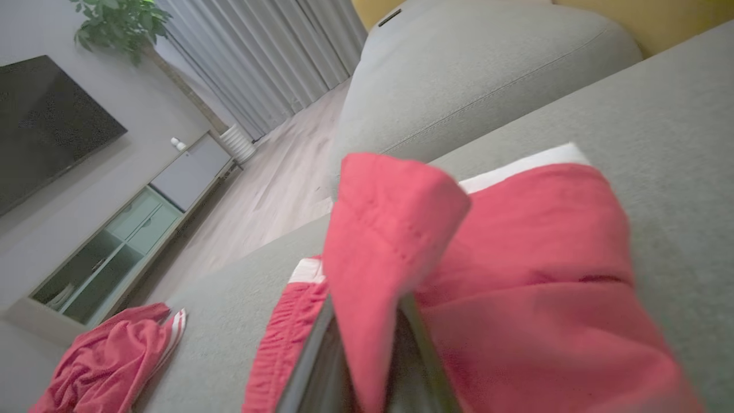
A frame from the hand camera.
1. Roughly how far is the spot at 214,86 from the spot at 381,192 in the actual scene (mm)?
Roughly 4271 mm in a straight line.
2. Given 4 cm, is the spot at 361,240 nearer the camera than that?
No
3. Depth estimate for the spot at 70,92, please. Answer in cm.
Roughly 202.1 cm.
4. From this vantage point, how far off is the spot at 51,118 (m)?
Close to 1.865 m.
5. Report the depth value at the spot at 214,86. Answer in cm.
The camera is 346.3 cm from the spot at 214,86.
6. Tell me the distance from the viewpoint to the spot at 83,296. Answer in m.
1.575 m or so.
